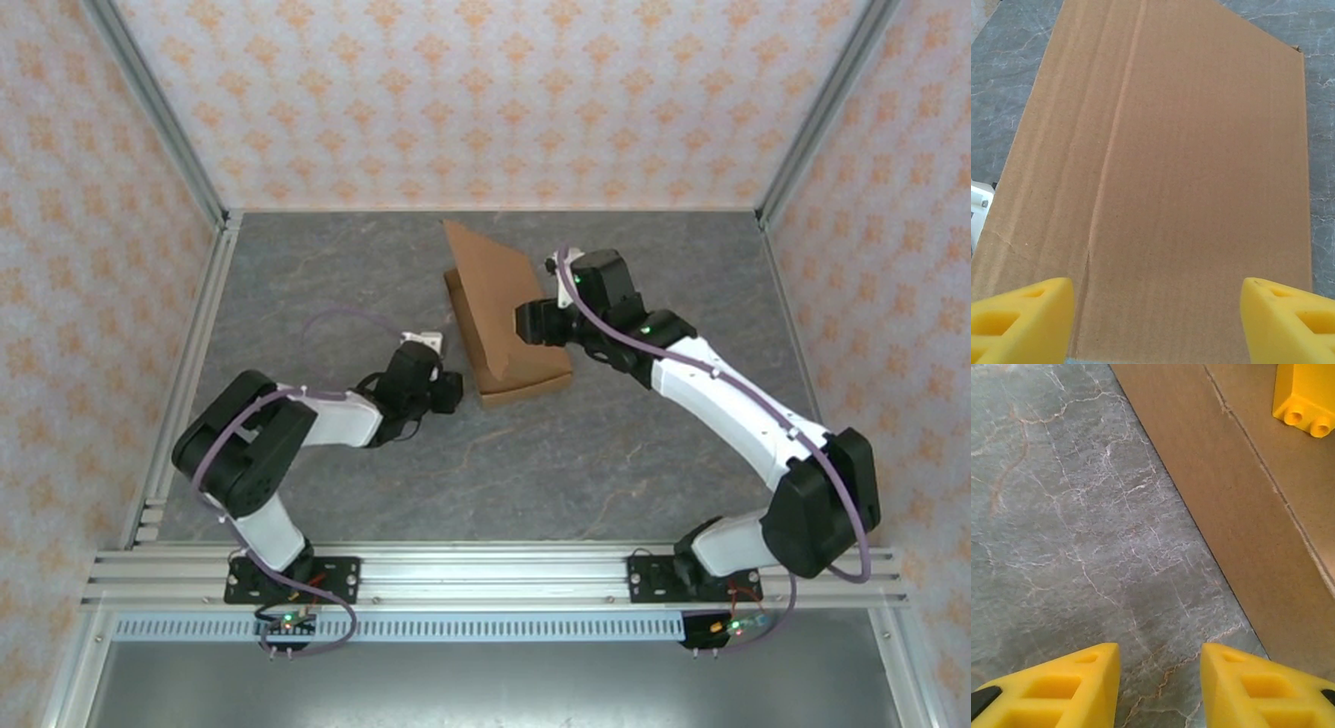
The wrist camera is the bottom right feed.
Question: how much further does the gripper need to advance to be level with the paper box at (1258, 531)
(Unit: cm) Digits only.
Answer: 1.4

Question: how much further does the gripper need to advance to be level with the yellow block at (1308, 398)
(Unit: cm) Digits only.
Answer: 9.5

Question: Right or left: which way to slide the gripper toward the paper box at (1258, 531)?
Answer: right

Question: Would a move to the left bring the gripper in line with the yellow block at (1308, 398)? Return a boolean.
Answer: false

